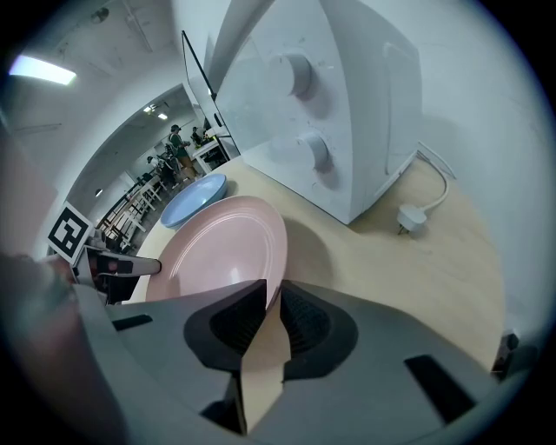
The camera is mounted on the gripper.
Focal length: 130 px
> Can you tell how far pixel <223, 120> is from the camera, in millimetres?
About 367 mm.
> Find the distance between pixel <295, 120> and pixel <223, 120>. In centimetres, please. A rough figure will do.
About 38 cm.
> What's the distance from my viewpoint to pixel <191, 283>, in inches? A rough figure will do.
About 7 in.
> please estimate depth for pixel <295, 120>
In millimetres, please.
About 128 mm.
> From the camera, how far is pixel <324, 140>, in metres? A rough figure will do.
About 0.11 m.
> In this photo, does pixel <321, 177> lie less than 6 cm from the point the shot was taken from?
No.
